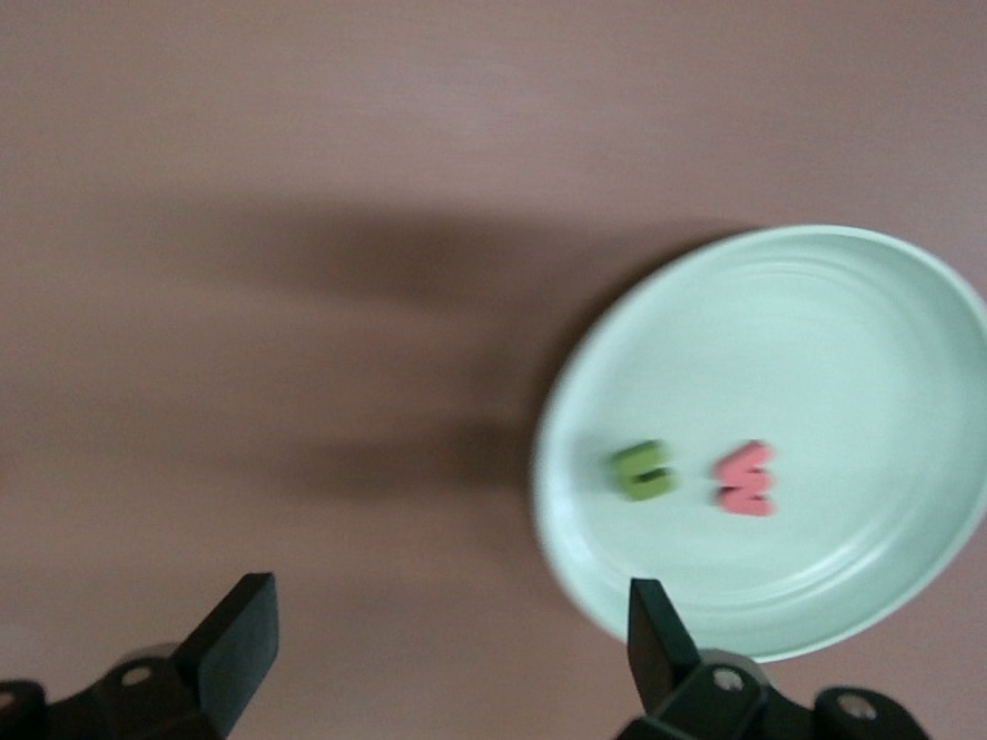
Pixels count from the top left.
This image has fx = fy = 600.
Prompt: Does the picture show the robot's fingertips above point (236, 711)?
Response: Yes.

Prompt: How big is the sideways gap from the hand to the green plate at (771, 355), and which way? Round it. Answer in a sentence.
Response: Lining my fingers up with the green plate at (771, 355) takes a sideways move of 5 in to the right.

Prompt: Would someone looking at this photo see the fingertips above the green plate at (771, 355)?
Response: No.

